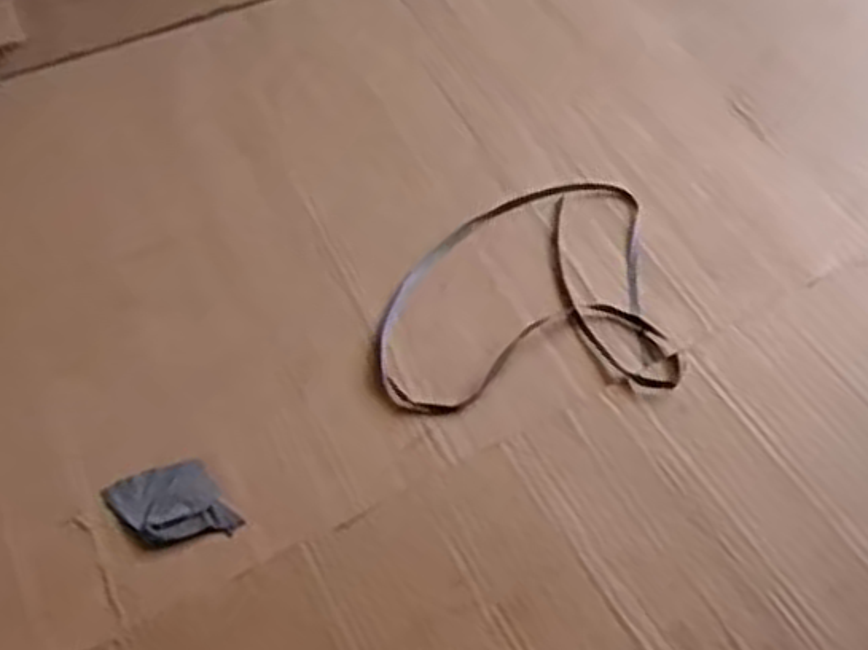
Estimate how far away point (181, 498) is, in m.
1.533
